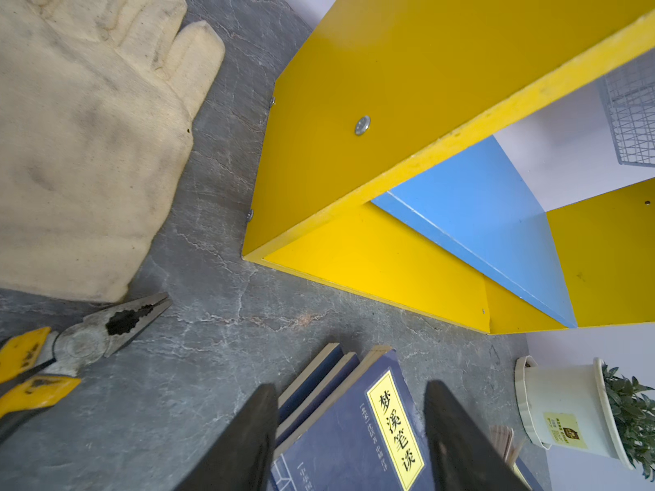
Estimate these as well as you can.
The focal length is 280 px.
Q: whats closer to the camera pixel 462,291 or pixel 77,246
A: For pixel 462,291 versus pixel 77,246, closer to the camera is pixel 77,246.
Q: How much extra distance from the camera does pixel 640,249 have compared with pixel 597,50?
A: Behind pixel 597,50, at a greater camera distance, sits pixel 640,249, by 12.1 in.
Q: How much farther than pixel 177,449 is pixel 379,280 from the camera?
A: Depth-wise, pixel 379,280 exceeds pixel 177,449 by 5.9 in.
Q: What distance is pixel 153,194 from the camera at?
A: Measured from the camera, pixel 153,194 is 7.7 in away.
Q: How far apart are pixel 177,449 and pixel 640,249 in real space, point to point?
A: A string stretched from pixel 177,449 to pixel 640,249 would measure 23.7 in.
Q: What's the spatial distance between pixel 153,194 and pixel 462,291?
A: The Euclidean distance from pixel 153,194 to pixel 462,291 measures 18.0 in.
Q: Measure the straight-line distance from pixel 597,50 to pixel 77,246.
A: As the crow flies, pixel 597,50 to pixel 77,246 is 9.5 in.
